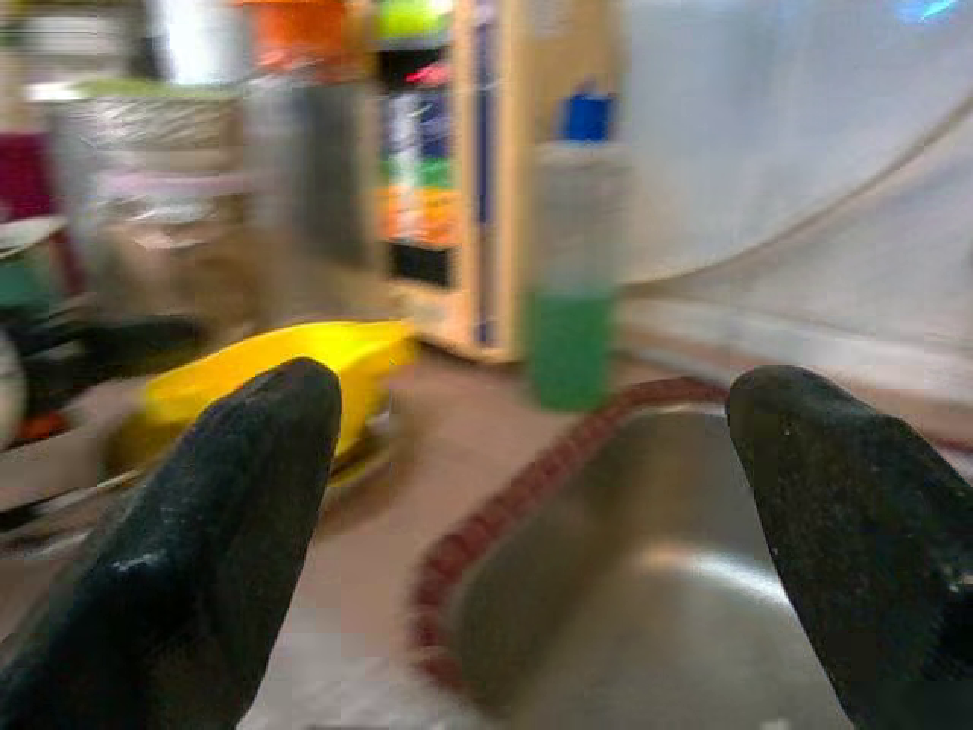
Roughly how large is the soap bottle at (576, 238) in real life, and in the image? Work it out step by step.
Real span ≈ 19.9 cm
Endpoints: (566, 410), (585, 89)
Span in the image = √((585 − 566)² + (410 − 89)²) = 322 px
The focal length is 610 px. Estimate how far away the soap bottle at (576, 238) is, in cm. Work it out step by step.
Depth = focal length × real span ÷ span in the image = 610 × 19.9 ÷ 322 = 37.7 cm
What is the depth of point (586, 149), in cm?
35.2
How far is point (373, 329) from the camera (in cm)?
35.0
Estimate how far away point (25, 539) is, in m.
0.272
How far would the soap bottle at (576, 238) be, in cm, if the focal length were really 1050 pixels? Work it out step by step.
Depth = focal length × real span ÷ span in the image = 1050 × 19.9 ÷ 322 = 64.9 cm
